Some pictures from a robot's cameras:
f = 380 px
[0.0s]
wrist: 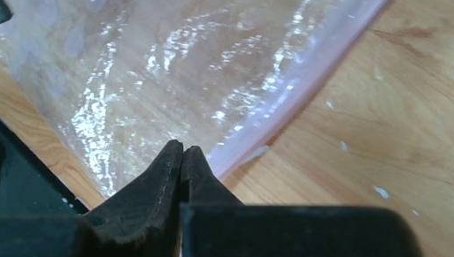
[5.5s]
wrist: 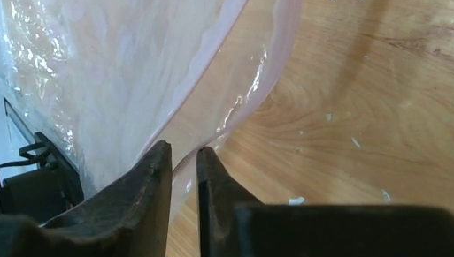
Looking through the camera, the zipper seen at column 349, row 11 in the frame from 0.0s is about 18 cm away.
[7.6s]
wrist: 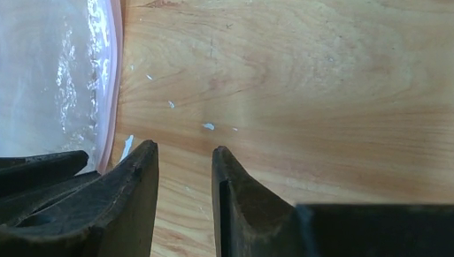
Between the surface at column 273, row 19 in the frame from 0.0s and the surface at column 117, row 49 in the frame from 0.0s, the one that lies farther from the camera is the surface at column 117, row 49 in the frame from 0.0s.
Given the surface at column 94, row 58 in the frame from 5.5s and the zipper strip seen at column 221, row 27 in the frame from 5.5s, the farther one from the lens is the surface at column 94, row 58 in the frame from 5.5s.
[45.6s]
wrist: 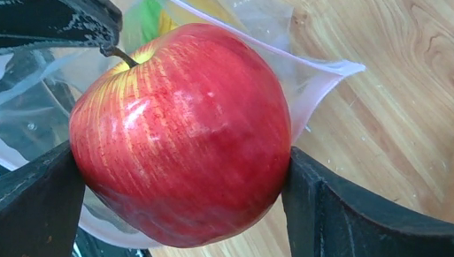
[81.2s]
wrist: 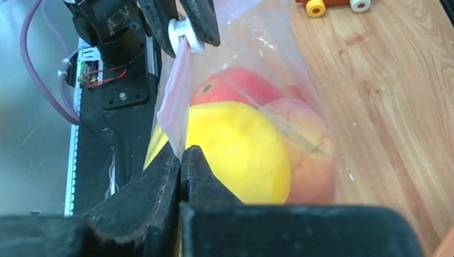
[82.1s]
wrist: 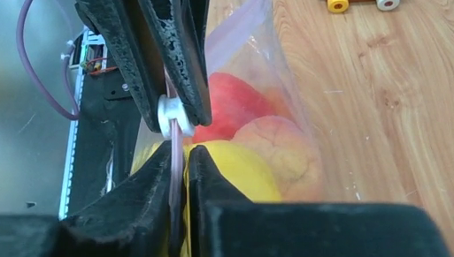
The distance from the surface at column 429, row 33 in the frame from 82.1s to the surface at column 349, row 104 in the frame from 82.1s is 15 cm.
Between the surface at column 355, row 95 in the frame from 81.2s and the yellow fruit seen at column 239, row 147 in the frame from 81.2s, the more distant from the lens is the surface at column 355, row 95 in the frame from 81.2s.
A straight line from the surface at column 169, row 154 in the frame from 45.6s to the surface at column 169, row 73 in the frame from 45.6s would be 2 cm long.
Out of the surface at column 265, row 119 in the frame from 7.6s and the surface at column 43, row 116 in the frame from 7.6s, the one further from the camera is the surface at column 43, row 116 in the frame from 7.6s.
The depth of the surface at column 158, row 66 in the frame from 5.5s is 23 cm.
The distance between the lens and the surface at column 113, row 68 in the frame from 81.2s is 57 cm.
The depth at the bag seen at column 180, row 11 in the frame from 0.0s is 22 cm.
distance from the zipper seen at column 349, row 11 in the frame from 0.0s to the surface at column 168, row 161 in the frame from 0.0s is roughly 12 cm
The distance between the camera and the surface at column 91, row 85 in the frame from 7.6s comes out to 24 cm.
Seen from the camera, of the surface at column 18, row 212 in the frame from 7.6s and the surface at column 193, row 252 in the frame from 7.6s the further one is the surface at column 193, row 252 in the frame from 7.6s.
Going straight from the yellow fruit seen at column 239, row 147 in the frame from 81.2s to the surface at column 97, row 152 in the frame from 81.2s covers 39 cm.
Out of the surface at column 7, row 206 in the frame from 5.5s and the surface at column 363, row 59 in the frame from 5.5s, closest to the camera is the surface at column 363, row 59 in the frame from 5.5s.
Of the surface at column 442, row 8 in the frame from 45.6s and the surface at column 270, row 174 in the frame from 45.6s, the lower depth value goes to the surface at column 270, row 174 in the frame from 45.6s.
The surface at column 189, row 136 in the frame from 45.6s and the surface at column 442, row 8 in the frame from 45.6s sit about 39 cm from each other.
